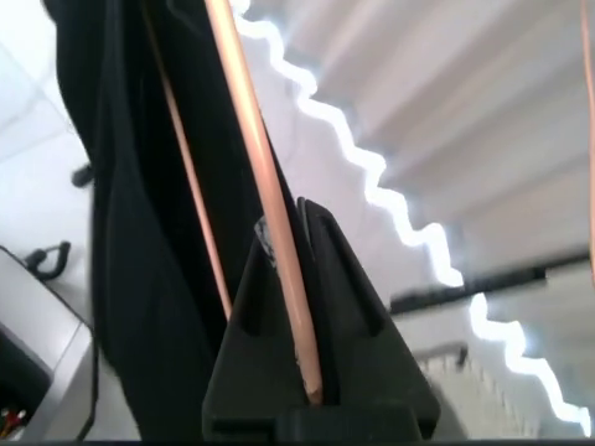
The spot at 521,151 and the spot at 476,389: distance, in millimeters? 664
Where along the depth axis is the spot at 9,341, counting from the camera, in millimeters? 640
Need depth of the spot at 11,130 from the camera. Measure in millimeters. 988
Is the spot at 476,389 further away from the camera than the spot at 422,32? nope
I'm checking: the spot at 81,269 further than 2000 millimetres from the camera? nope
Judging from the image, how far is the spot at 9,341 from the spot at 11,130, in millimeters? 622
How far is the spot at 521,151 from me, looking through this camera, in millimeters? 1157
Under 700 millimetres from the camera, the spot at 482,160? nope
